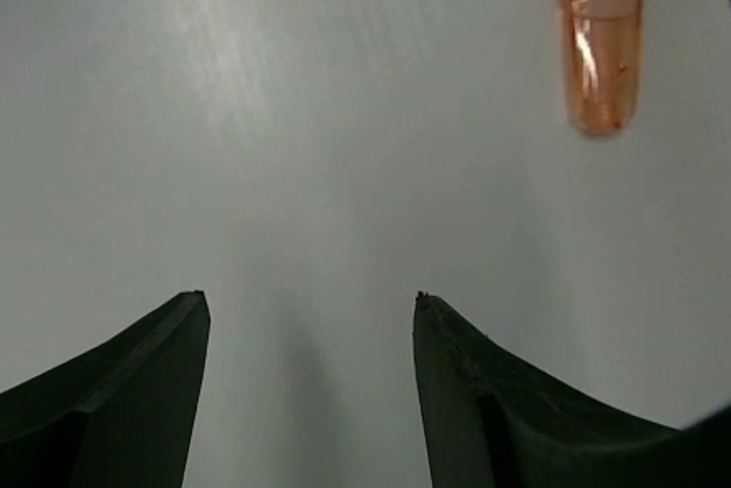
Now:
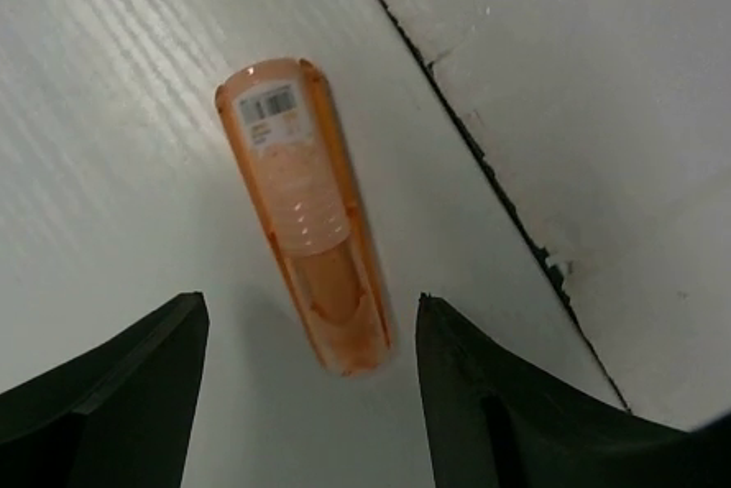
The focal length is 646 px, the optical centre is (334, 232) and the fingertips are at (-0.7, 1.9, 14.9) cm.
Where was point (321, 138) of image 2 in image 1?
out of view
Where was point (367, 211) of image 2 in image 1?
[639, 7]
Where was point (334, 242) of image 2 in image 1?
[621, 14]
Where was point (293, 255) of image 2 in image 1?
[586, 15]
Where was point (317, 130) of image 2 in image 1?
out of view
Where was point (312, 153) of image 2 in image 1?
out of view
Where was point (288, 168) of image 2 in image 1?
out of view
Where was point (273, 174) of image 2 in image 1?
out of view
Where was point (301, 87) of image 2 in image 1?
out of view
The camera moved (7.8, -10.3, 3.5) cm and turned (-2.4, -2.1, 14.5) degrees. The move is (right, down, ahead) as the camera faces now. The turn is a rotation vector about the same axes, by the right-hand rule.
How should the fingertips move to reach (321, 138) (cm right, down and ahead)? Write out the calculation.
In image 1: out of view, so can't triangulate
Depth ~ 15.9 cm
Right of the camera = (x - centre x) * depth / focal length = (321 - 334) * 15.9 / 646 = -0.3 cm
Down from the camera = (y - centre y) * depth / focal length = (138 - 232) * 15.9 / 646 = -2.3 cm
Offset = (right, down, depth) - fingertips = (-0.3, -2.3, 15.9) - (-0.7, 1.9, 14.9) = (0.4, -4.2, 1.0) cm
Between the fingers? no
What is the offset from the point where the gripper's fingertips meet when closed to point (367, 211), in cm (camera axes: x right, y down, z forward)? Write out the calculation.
In image 1: (639, 7)
Lens distortion: small
With the camera's turn undone = (639, 7) rotated by (2.4, 2.1, -14.5) degrees = (602, -103)
Parallax in y = -103 - 211 = -314 px
Pixels from centre = -103 - 232 = -335 px
Depth = (focal length * move down - pixels from centre * move ahead) / parallax = (646 * (-10.3) - (-335) * 3.5) / (-314) = (-6653.8 - (-1172.5)) / (-314) = -5481.3 / (-314) = 17.5 cm
Right of the camera = (x - centre x) * depth / focal length = (367 - 334) * 17.5 / 646 = 0.9 cm
Down from the camera = (y - centre y) * depth / focal length = (211 - 232) * 17.5 / 646 = -0.6 cm
Offset = (right, down, depth) - fingertips = (0.9, -0.6, 17.5) - (-0.7, 1.9, 14.9) = (1.6, -2.5, 2.6) cm
Between the fingers? no
